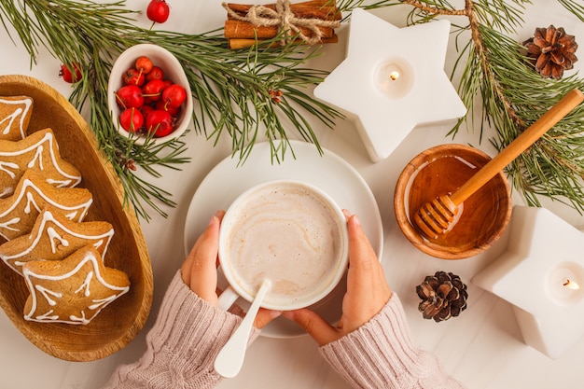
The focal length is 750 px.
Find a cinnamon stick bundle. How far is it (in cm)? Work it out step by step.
Position in the image: (262, 31)
Edge pixels: (225, 29), (332, 33)
Size in the image = √((332 - 225)² + (33 - 29)²) = 107 px
True size ≈ 8.1 cm
Depth = focal length × true size / size in the image = 750 × 8.1 / 107 = 56.8 cm
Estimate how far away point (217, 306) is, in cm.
54.3
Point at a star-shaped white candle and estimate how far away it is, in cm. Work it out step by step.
Position in the image: (393, 81)
Edge pixels: (365, 145), (419, 25)
Size in the image = √((419 - 365)² + (145 - 25)²) = 132 px
True size ≈ 9.8 cm
Depth = focal length × true size / size in the image = 750 × 9.8 / 132 = 55.7 cm
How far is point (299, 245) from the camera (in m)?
0.553
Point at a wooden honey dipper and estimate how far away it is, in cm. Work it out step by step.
Position in the image: (449, 205)
Edge pixels: (419, 229), (581, 93)
Size in the image = √((581 - 419)² + (229 - 93)²) = 212 px
True size ≈ 15.6 cm
Depth = focal length × true size / size in the image = 750 × 15.6 / 212 = 55.2 cm
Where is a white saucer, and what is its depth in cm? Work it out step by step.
Position in the image: (298, 171)
Edge pixels: (205, 178), (382, 236)
Size in the image = √((382 - 205)² + (236 - 178)²) = 186 px
True size ≈ 14.2 cm
Depth = focal length × true size / size in the image = 750 × 14.2 / 186 = 57.3 cm
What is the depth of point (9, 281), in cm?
57.9
